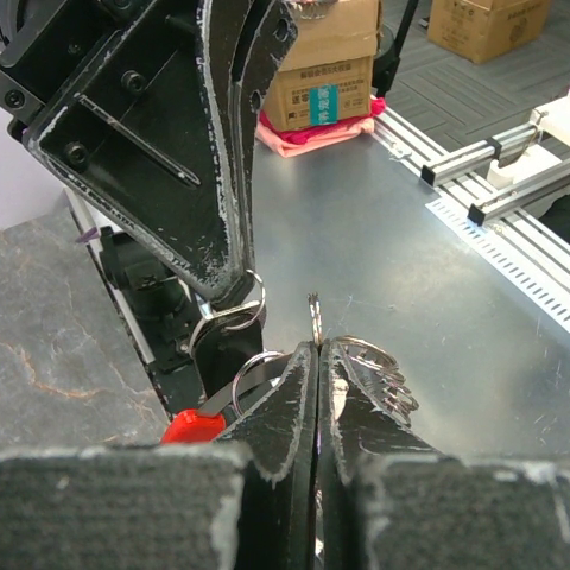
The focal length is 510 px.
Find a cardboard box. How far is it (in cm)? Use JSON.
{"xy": [479, 29], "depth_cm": 272.0}
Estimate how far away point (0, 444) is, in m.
0.536
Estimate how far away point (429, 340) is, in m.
0.631
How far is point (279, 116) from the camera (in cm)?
82.8
